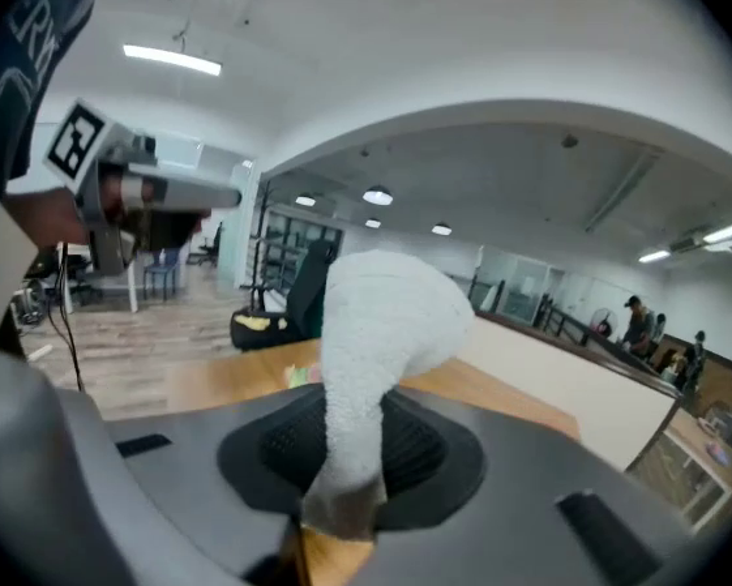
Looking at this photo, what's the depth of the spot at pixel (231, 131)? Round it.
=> 2.3 metres
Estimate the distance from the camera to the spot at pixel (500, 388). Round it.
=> 0.8 metres
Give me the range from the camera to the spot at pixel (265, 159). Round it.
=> 2.8 metres
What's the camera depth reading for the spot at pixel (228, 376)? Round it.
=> 0.5 metres
